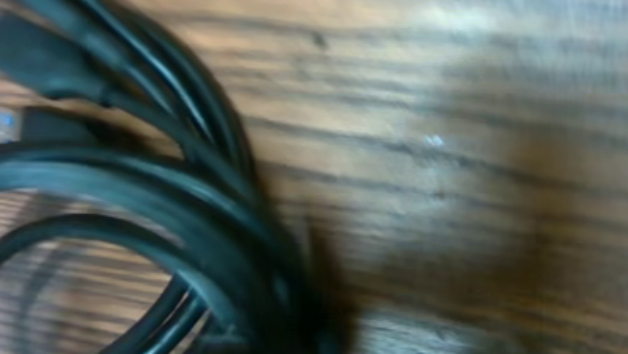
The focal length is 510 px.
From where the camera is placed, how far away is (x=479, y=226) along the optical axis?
0.107m

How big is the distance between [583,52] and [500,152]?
2.6 cm

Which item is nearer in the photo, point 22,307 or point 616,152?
point 616,152

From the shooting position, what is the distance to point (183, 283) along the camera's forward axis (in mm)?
119

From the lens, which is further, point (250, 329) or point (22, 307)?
point (22, 307)

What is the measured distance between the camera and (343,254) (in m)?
0.119

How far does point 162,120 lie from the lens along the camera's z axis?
4.79 inches

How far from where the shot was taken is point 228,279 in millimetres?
110

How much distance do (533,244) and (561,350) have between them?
0.95 inches

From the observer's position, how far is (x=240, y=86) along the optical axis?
124mm

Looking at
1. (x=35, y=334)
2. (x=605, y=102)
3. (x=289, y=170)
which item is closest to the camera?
(x=605, y=102)

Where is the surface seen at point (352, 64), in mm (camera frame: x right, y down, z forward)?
(9, -25, 114)

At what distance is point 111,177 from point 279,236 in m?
0.038

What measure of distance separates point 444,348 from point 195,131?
0.249 feet

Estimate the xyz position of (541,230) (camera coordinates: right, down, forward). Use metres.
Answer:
(0.049, 0.011, 0.103)

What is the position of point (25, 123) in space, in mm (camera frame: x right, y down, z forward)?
(-70, -13, 135)

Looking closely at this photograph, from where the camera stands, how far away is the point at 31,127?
0.134 meters

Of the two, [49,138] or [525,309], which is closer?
[525,309]

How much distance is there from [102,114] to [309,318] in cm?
7.3

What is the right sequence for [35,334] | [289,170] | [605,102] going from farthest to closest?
[35,334] > [289,170] > [605,102]

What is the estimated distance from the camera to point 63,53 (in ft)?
0.412

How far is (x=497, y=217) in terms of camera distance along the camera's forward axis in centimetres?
10.6
